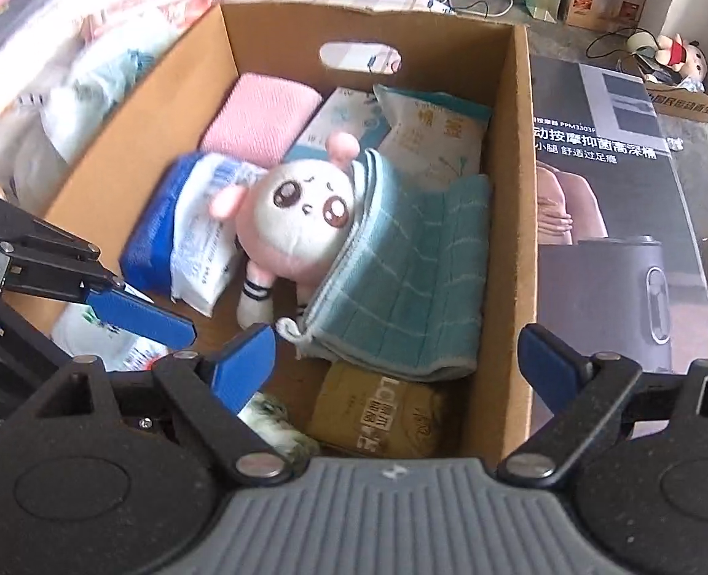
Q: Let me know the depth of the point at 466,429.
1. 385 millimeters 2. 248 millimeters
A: 2. 248 millimeters
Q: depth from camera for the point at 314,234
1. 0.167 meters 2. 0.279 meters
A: 2. 0.279 meters
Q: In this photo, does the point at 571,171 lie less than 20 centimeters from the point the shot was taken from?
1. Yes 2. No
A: 2. No
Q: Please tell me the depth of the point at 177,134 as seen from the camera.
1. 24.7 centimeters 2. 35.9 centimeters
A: 2. 35.9 centimeters
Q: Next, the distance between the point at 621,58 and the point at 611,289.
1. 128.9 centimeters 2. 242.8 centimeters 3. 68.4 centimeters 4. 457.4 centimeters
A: 1. 128.9 centimeters
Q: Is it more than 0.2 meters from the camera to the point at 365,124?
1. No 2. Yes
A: 2. Yes
